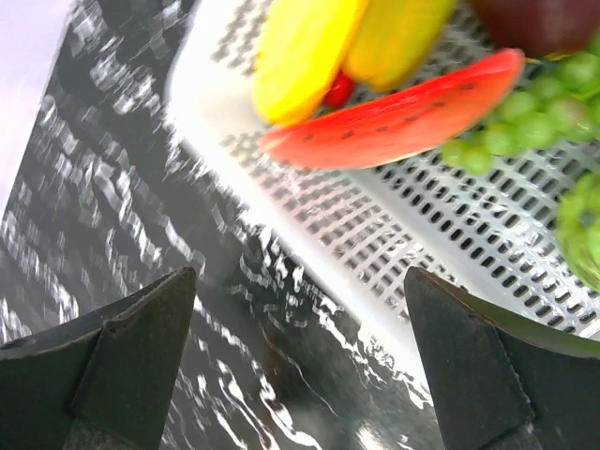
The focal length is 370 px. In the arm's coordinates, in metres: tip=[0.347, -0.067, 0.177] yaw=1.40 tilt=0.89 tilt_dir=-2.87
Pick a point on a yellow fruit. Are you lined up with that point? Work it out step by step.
Yellow fruit: at (307, 35)
Spot straight below the gripper: (368, 249)
Error right in the picture ≈ -0.032 m
Error up in the picture ≈ 0.126 m
Picture right, in the arm's axes = (cos(yaw), sin(yaw)) = (cos(1.40), sin(1.40)) = (0.170, 0.985)
Picture up, in the arm's axes = (-sin(yaw), cos(yaw)) = (-0.985, 0.170)
Move = error right × picture right + error up × picture up = -0.032 × (0.170, 0.985) + 0.126 × (-0.985, 0.170) = (-0.130, -0.010) m
Goal = tip + move = (0.347, -0.067) + (-0.130, -0.010) = (0.217, -0.077) m
Length of the move = √((-0.130)² + (-0.010)²) = 0.130 m
Lined up (within 0.02 m)? 0.130 ≥ 0.02, so no
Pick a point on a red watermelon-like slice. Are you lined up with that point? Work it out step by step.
Red watermelon-like slice: at (395, 127)
Spot straight below the gripper: (368, 249)
Error right in the picture ≈ 0.011 m
Error up in the picture ≈ 0.075 m
Picture right, in the arm's axes = (cos(yaw), sin(yaw)) = (cos(1.40), sin(1.40)) = (0.170, 0.985)
Picture up, in the arm's axes = (-sin(yaw), cos(yaw)) = (-0.985, 0.170)
Move = error right × picture right + error up × picture up = 0.011 × (0.170, 0.985) + 0.075 × (-0.985, 0.170) = (-0.072, 0.024) m
Goal = tip + move = (0.347, -0.067) + (-0.072, 0.024) = (0.275, -0.043) m
Length of the move = √((-0.072)² + 0.024²) = 0.076 m
Lined up (within 0.02 m)? 0.076 ≥ 0.02, so no
